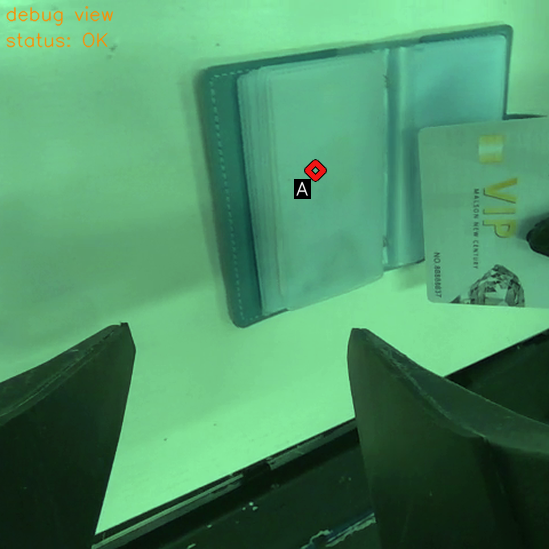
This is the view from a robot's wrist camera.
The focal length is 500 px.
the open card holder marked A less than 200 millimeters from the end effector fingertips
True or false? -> True.
